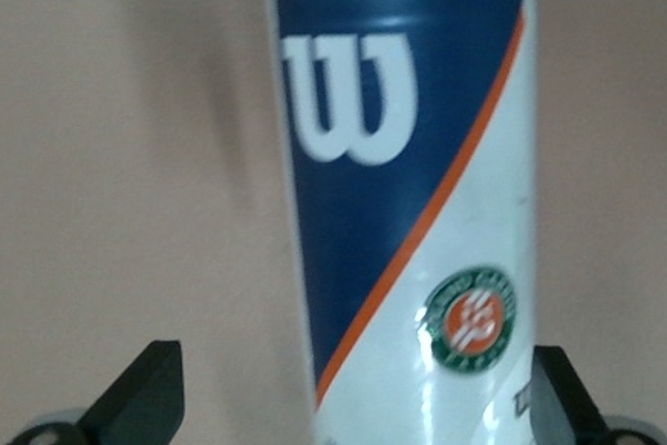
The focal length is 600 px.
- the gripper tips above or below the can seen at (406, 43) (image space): below
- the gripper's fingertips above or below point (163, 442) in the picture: above
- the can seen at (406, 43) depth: 13.3 cm
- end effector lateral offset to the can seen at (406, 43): right 1.3 cm
